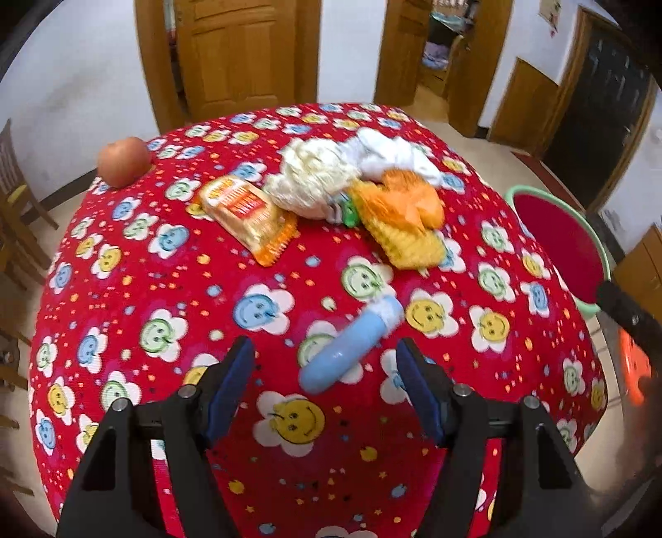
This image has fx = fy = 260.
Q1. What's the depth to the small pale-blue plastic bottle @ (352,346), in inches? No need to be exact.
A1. 5 inches.

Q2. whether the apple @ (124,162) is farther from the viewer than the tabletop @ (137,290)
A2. Yes.

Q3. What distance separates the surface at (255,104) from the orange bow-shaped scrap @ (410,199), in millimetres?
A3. 1712 millimetres.

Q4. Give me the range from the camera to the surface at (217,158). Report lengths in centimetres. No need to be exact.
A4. 26 centimetres.

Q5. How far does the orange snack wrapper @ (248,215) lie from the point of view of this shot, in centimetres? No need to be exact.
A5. 18 centimetres.

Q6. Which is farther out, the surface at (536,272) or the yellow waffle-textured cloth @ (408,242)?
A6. The surface at (536,272).

